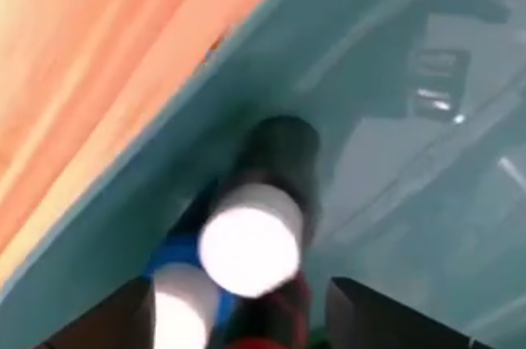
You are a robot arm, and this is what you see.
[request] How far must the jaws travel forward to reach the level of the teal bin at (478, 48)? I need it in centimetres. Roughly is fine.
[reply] 10 centimetres
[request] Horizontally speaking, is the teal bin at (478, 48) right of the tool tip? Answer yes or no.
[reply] Yes
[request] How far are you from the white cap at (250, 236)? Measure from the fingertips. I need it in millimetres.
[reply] 26 millimetres
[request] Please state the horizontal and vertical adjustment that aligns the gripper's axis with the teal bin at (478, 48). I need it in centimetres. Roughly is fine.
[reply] Right: 9 centimetres, then up: 5 centimetres
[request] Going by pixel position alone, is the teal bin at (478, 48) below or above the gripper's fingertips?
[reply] Above
